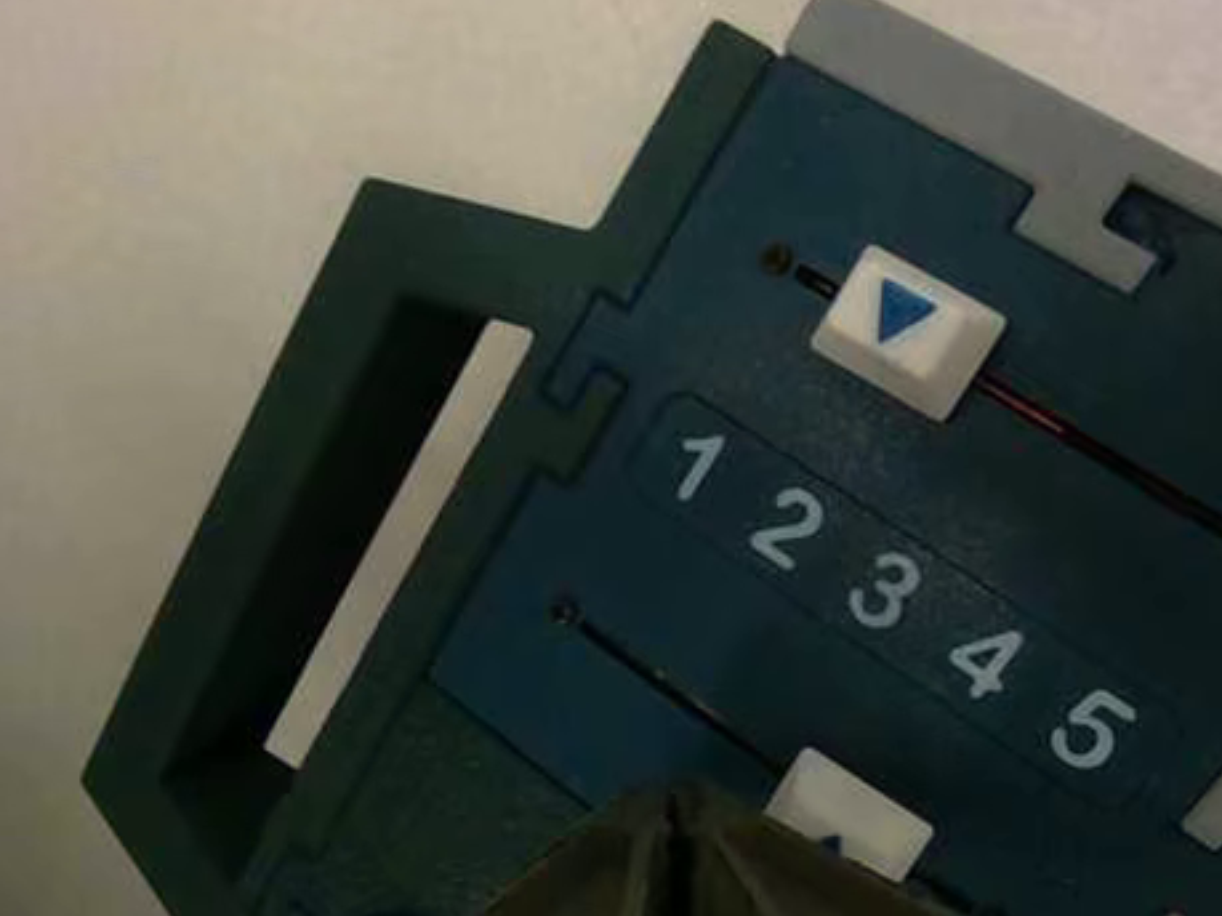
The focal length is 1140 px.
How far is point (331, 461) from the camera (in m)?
0.177
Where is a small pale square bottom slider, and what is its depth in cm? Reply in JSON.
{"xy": [855, 810], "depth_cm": 14.2}
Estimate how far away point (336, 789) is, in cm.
17.8
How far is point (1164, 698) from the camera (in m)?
0.133
